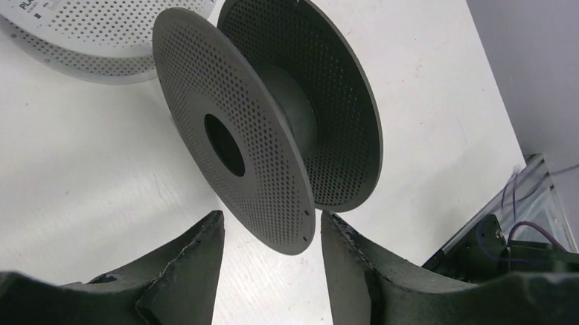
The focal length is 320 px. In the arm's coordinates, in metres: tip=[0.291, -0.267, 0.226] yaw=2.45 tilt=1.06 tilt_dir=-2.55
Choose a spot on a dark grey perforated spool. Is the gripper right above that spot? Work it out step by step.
Dark grey perforated spool: pixel (277, 27)
Spot straight below the gripper: (188, 216)
Offset right in the picture ≈ 0.025 m
Offset up in the picture ≈ 0.128 m
Picture right, in the arm's axes = (cos(yaw), sin(yaw)) = (cos(2.45), sin(2.45)) = (-0.770, 0.638)
Picture up, in the arm's axes = (-sin(yaw), cos(yaw)) = (-0.638, -0.770)
Move = offset right × picture right + offset up × picture up = 0.025 × (-0.770, 0.638) + 0.128 × (-0.638, -0.770) = (-0.101, -0.083) m
New position = tip + move = (0.291, -0.267) + (-0.101, -0.083) = (0.190, -0.350) m
Distance to move = √((-0.101)² + (-0.083)²) = 0.131 m
Lined up (within 0.02 m)? 0.131 ≥ 0.02, so no
